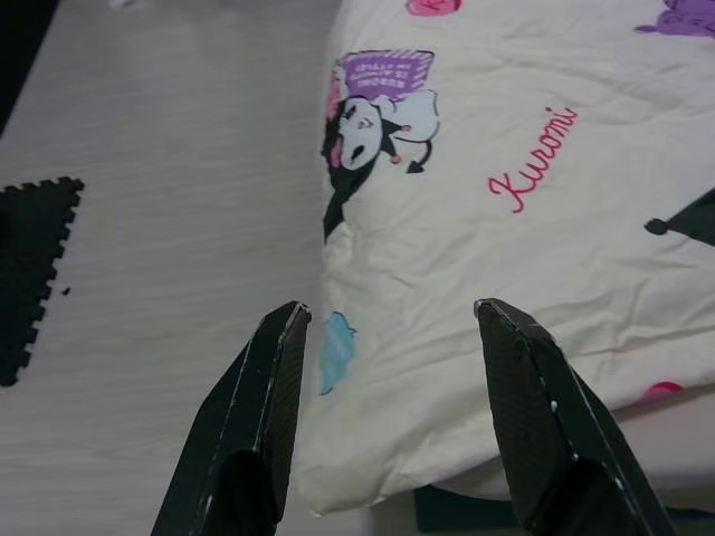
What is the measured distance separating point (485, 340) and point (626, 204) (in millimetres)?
355

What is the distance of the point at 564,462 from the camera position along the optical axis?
0.069m

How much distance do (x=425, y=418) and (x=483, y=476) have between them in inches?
3.06

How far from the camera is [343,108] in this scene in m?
0.548

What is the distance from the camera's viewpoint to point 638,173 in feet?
1.354

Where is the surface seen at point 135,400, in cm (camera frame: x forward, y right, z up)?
(85.4, -42.2, -23.8)

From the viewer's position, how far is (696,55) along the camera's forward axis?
0.473 metres

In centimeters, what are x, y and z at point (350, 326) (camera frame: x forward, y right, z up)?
(43.7, -1.1, -5.2)

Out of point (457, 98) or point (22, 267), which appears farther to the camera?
point (22, 267)

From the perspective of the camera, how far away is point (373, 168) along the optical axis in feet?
1.596

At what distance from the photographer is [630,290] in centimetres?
36.3

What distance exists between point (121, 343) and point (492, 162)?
0.795 m

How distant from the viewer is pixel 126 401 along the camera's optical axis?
85.5 cm

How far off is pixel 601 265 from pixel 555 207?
0.223 feet

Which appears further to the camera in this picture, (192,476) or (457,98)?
(457,98)

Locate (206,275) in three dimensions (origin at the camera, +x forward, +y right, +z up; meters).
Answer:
(0.952, -0.323, -0.006)

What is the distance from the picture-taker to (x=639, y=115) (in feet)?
1.464

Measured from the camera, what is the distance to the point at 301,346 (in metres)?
0.106

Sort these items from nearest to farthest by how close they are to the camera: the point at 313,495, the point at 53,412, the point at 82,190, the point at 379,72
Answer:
1. the point at 313,495
2. the point at 379,72
3. the point at 53,412
4. the point at 82,190

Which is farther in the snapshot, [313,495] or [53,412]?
[53,412]

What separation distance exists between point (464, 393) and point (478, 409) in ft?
0.053

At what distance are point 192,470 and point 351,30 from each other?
2.035ft

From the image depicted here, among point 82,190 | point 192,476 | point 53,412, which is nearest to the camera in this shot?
point 192,476
